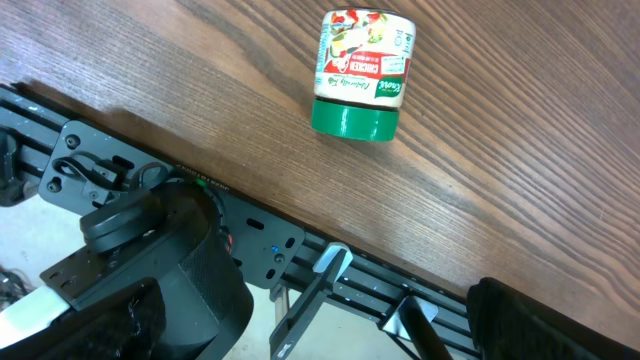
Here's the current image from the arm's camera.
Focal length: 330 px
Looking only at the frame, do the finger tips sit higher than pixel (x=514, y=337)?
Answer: Yes.
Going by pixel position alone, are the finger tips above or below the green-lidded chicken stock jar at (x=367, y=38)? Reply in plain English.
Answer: In the photo, the finger tips are below the green-lidded chicken stock jar at (x=367, y=38).
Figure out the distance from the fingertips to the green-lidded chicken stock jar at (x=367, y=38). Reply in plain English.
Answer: 6.7 in away.
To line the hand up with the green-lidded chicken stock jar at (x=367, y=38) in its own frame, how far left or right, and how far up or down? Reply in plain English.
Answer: Move the gripper 1.2 in right and 2.5 in up.
